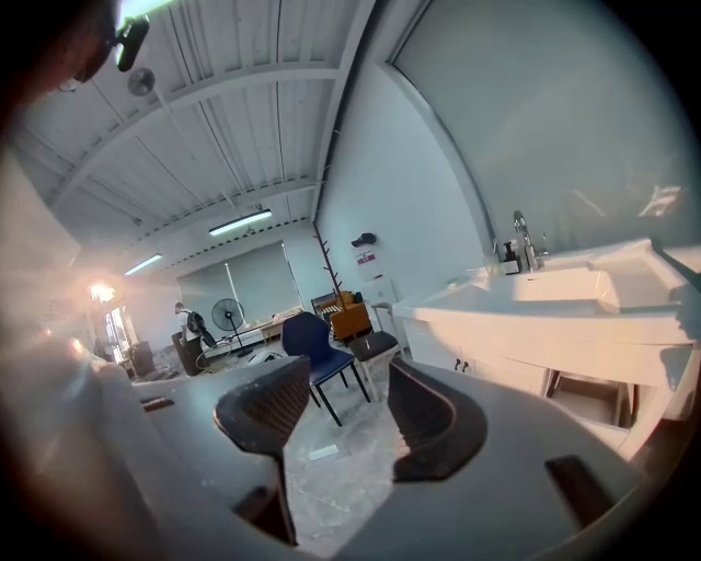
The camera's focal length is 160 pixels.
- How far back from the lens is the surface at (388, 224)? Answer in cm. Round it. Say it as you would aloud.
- One hundred fifty-six centimetres
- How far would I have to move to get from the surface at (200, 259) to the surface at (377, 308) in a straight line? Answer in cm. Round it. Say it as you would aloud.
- Four hundred sixty-six centimetres
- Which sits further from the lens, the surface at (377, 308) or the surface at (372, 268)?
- The surface at (372, 268)
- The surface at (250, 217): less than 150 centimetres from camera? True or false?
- False
